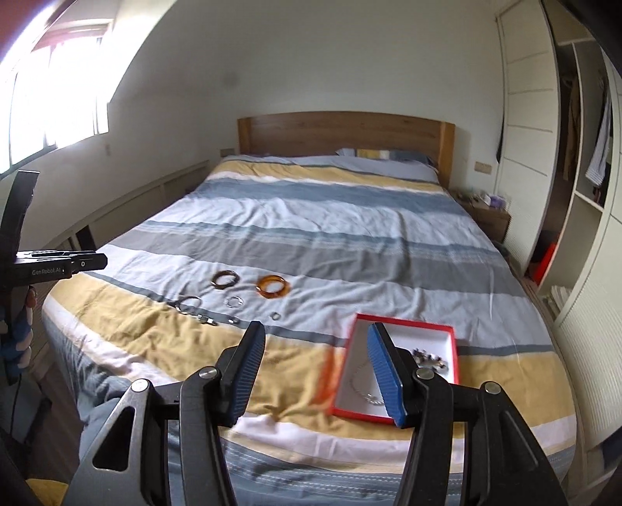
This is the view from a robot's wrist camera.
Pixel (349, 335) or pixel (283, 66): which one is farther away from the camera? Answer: pixel (283, 66)
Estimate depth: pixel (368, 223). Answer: roughly 89.3 cm
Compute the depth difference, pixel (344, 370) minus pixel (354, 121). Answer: roughly -125.5 cm
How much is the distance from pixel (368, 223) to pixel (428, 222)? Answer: roughly 26.6 cm
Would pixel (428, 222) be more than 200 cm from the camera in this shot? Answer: no
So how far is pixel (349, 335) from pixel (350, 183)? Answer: roughly 117.9 cm
